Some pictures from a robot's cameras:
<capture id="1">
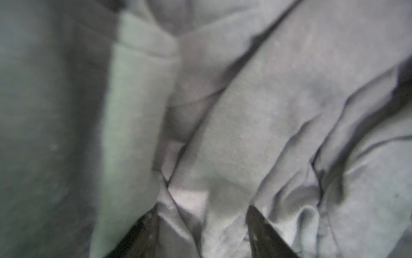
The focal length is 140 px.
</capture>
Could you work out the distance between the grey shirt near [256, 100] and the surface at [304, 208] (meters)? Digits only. 0.090
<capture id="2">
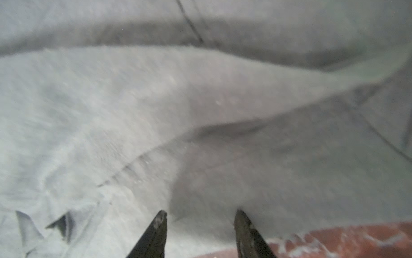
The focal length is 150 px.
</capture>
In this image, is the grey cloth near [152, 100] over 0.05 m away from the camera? Yes
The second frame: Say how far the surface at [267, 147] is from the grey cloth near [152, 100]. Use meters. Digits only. 0.071
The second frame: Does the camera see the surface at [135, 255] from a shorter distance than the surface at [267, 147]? Yes
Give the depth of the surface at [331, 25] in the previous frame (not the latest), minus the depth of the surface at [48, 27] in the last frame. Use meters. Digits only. -0.026
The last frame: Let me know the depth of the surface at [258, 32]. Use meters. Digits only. 0.082
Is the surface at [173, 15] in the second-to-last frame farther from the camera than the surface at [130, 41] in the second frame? No
